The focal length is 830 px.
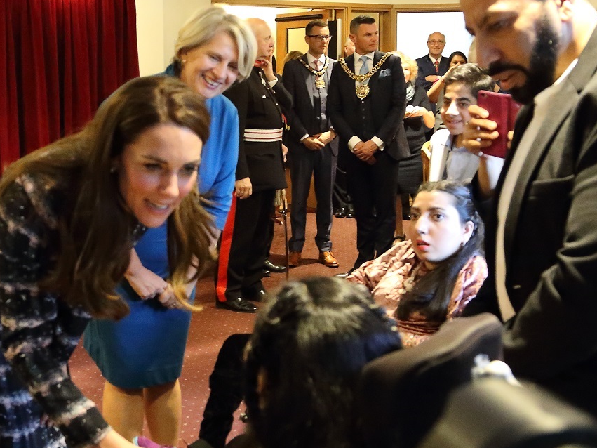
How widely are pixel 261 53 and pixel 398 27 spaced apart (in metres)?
5.22

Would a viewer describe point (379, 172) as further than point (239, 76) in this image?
Yes

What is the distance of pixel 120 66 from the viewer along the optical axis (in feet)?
15.1

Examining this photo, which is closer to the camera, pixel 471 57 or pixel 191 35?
pixel 471 57

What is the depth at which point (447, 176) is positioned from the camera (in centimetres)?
334

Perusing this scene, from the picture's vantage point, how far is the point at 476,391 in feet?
1.33

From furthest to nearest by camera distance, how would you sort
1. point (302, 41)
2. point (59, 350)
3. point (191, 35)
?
point (302, 41)
point (191, 35)
point (59, 350)

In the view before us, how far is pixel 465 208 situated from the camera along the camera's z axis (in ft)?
8.66

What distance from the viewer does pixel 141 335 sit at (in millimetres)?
2056

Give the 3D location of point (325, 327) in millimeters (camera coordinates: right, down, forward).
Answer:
(33, 128, 1041)

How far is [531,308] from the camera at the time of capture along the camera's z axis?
1246mm

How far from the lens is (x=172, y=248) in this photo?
6.13ft

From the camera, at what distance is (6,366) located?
1.62 meters

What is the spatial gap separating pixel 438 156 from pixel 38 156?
2277 millimetres

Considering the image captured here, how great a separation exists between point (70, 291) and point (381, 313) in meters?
0.64

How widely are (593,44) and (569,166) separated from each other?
0.20 meters

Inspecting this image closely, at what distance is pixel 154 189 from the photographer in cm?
156

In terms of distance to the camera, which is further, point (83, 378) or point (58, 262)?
point (83, 378)

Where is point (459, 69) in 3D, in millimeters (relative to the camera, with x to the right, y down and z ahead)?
(656, -627, 3379)

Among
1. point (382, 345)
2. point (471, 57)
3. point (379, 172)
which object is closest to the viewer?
point (382, 345)

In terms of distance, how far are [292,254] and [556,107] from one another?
441cm

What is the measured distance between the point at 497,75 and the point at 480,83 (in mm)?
2021

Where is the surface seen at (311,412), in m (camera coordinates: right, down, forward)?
(0.02, 0.23, 1.01)
